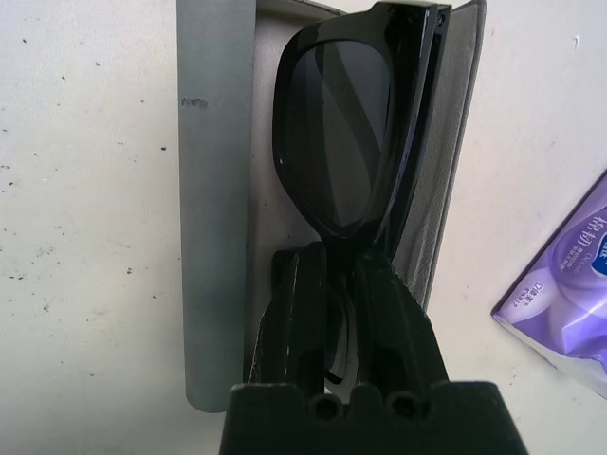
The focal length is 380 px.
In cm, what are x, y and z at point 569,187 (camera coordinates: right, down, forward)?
(15.4, -2.1, 21.2)

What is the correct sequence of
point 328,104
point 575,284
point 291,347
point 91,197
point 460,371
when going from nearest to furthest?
point 291,347, point 328,104, point 91,197, point 575,284, point 460,371

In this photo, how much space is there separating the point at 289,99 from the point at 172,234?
68 mm

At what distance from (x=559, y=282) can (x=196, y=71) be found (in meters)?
0.207

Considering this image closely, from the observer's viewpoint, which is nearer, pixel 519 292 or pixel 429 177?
pixel 429 177

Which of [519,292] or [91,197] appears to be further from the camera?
[519,292]

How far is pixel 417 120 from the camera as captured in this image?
0.087 m

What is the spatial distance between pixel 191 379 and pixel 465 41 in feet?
0.492

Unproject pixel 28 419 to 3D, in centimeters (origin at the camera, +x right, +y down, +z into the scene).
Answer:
(-10.9, 7.9, 14.9)

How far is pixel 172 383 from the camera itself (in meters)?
0.166

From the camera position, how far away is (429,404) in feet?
0.198

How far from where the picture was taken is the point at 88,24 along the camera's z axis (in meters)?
0.115

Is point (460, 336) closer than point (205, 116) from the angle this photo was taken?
No

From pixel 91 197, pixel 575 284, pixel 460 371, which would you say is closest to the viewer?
pixel 91 197

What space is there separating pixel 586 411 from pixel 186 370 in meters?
0.336

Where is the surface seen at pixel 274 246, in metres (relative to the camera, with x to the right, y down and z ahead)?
(-0.011, 0.010, 0.161)

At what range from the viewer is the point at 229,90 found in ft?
0.365

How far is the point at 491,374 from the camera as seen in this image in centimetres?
24.6

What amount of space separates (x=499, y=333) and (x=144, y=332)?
8.18 inches

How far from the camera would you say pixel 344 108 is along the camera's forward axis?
10.6cm

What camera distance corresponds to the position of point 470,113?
174 millimetres

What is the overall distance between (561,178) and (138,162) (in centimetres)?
21.7

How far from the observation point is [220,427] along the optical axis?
7.21 inches
